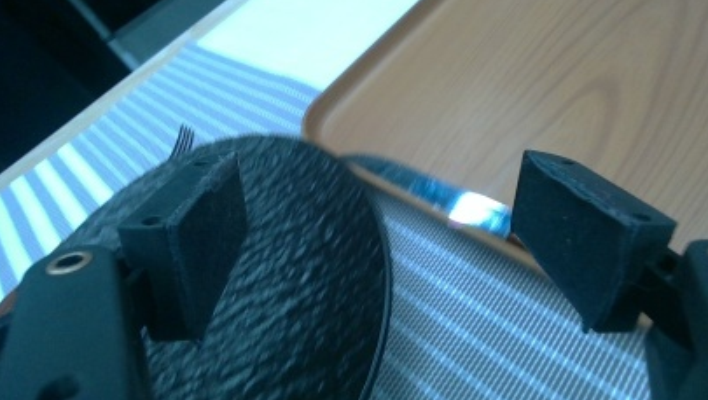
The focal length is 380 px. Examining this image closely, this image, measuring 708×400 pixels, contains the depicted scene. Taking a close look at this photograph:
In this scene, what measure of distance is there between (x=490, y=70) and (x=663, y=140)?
0.10 meters

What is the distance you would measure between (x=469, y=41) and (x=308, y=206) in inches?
6.11

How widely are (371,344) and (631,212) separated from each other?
94 millimetres

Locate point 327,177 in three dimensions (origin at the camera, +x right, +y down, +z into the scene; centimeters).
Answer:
(-1.3, -1.2, 19.5)

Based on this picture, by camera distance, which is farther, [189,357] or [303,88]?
[303,88]

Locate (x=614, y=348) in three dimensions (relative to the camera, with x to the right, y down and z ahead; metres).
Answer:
(0.092, 0.052, 0.131)

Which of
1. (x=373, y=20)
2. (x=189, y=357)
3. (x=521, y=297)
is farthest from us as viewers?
(x=373, y=20)

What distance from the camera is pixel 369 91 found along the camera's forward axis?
0.814 ft

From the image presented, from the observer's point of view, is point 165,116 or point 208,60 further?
point 208,60

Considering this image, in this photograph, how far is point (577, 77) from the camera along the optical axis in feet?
0.66

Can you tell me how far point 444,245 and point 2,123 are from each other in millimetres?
1823

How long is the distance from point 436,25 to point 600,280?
236mm

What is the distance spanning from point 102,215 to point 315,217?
0.14 meters

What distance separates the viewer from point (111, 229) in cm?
22.7

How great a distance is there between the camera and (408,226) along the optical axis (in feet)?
0.61

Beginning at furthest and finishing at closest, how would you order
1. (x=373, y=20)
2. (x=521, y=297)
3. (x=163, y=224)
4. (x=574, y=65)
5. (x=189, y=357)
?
(x=373, y=20), (x=574, y=65), (x=189, y=357), (x=521, y=297), (x=163, y=224)

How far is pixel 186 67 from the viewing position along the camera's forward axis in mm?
367

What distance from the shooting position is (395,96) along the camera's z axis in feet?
0.78

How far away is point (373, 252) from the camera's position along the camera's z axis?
159 millimetres

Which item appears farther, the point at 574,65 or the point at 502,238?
the point at 574,65

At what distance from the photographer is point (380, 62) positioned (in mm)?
261

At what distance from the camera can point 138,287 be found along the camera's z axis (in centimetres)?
7.1

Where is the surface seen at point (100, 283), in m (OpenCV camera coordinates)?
(-0.043, 0.014, 0.065)
